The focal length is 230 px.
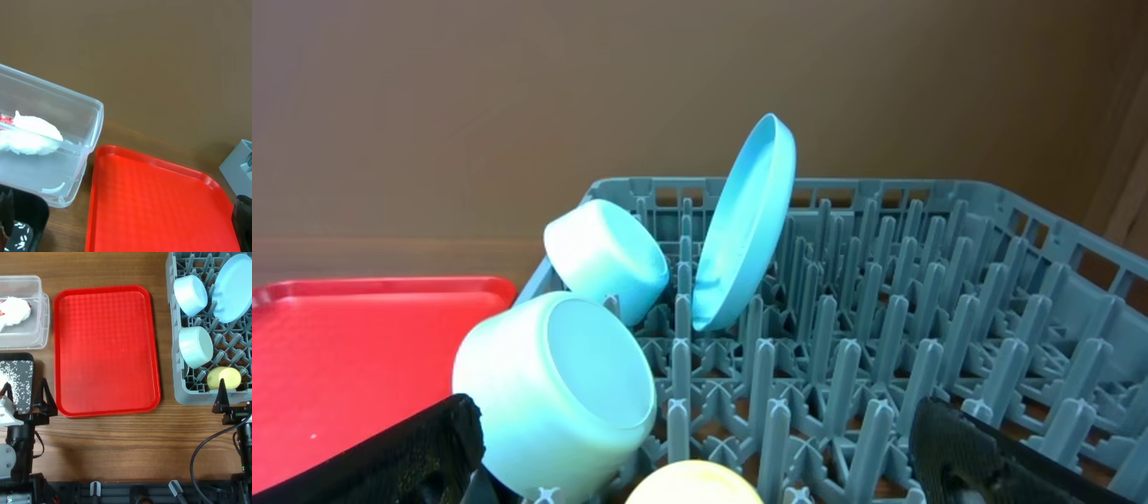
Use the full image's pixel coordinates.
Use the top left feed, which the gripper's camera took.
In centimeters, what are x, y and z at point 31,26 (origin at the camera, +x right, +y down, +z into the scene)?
(-22.0, -23.2, 52.7)

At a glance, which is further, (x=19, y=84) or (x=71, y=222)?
(x=19, y=84)

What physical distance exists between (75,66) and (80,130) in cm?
19.7

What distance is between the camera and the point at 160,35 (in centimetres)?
53.7

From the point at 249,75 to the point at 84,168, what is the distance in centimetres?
47.9

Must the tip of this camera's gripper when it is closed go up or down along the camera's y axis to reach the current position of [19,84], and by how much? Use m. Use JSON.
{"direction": "up", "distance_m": 0.109}

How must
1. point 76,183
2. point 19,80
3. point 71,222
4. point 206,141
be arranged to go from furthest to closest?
point 206,141, point 19,80, point 76,183, point 71,222

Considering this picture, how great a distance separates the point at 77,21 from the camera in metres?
0.52

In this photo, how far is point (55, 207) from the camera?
31.3cm

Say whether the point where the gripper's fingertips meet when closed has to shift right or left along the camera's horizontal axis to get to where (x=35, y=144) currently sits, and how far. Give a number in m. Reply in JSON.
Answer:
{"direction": "left", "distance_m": 0.144}

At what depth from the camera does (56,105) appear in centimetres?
43.1

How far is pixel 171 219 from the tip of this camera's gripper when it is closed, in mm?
319

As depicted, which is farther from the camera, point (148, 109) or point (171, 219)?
point (148, 109)

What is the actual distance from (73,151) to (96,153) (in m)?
0.18

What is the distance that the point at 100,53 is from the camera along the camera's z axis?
0.56 m

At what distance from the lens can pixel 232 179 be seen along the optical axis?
1.874ft

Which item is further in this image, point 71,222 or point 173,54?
point 173,54

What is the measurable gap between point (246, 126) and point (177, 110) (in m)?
0.21

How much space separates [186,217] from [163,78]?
33.7 cm

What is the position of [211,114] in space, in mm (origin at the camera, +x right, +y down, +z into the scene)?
(234, -32, 626)

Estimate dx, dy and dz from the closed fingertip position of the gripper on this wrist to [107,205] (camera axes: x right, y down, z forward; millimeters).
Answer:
(-27, 90, 258)

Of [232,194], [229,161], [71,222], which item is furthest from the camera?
[229,161]

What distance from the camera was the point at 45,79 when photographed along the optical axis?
1.912 feet

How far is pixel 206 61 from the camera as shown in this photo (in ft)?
1.85

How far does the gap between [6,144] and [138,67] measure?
13.97 inches

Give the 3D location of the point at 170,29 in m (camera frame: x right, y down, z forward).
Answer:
(0.104, -0.226, 0.530)

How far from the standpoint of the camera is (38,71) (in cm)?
57.5
